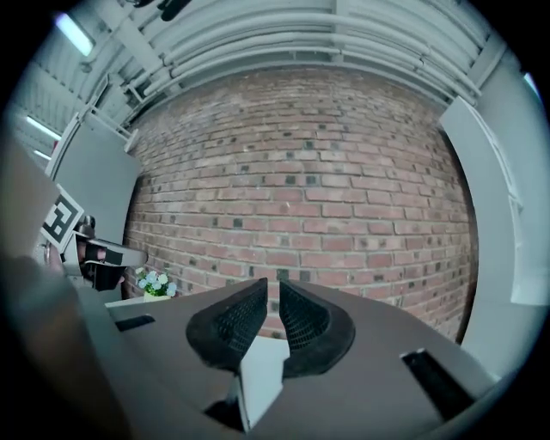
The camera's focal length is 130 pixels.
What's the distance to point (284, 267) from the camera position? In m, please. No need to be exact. 0.42 metres from the camera.
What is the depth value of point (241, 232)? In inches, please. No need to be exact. I'd say 19 inches.
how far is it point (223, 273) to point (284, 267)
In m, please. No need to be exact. I get 0.23 metres.
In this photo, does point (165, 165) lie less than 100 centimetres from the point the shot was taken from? Yes
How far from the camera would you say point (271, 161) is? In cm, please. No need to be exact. Looks like 51 centimetres.
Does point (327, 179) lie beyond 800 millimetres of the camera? No
